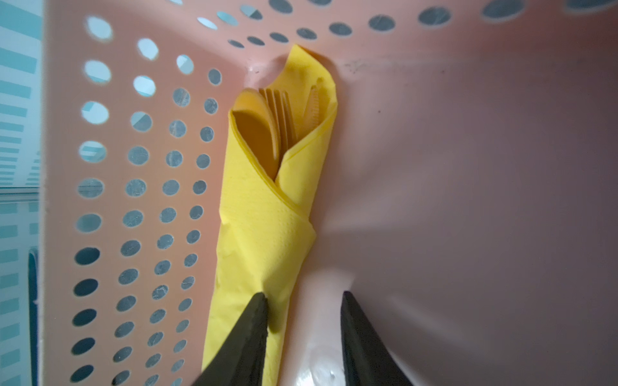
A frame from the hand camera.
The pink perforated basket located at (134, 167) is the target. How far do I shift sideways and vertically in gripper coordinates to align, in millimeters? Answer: 81 millimeters left / 47 millimeters up
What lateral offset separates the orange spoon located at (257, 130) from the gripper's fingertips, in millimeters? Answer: 19 millimeters left
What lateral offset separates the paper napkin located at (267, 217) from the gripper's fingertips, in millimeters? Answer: 14 millimeters left
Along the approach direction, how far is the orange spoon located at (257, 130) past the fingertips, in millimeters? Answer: 37 millimeters
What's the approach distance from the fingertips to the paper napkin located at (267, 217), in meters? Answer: 0.013 meters
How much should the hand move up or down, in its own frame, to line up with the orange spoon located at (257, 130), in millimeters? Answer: 64 millimeters up
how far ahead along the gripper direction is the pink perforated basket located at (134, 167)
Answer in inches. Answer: 1.4 inches
